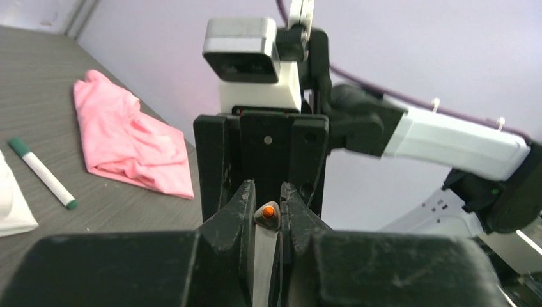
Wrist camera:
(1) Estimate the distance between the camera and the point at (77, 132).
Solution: about 451 mm
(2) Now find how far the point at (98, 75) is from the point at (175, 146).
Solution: about 206 mm
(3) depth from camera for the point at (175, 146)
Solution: about 602 mm
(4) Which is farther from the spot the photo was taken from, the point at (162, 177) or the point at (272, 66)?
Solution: the point at (162, 177)
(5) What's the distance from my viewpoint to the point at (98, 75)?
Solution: about 554 mm
